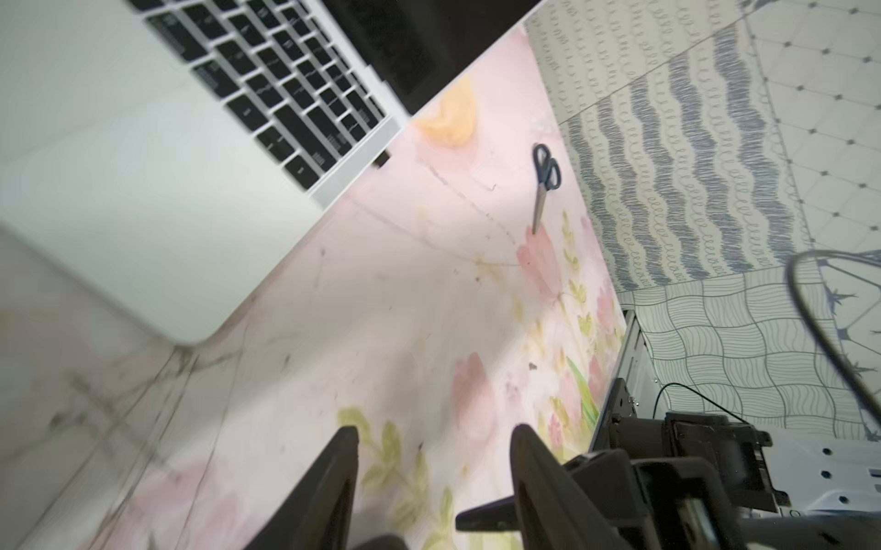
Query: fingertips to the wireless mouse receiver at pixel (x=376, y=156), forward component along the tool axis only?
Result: 176 millimetres
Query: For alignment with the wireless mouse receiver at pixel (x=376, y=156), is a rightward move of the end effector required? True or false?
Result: False
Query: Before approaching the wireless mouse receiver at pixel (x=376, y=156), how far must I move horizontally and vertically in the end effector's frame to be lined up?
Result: 42 millimetres to the left / 54 millimetres up
